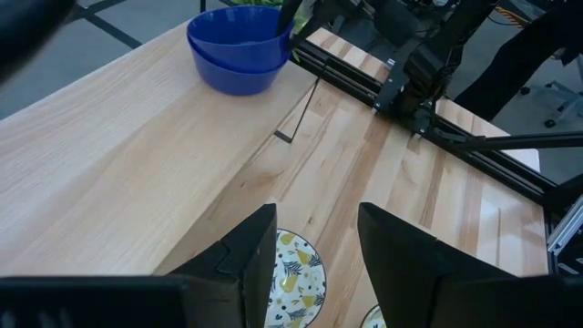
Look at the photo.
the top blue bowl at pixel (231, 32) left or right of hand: left
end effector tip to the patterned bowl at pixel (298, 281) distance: 30 cm
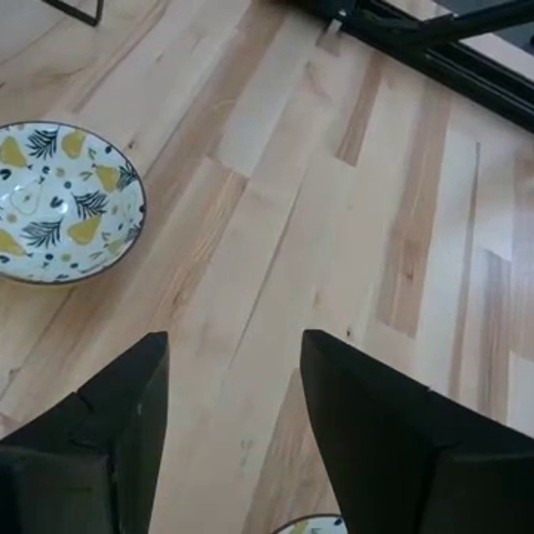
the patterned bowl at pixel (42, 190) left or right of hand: left
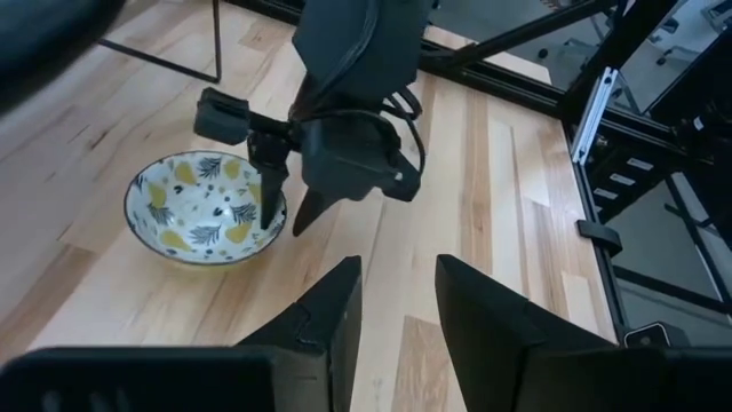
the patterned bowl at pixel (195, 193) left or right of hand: left
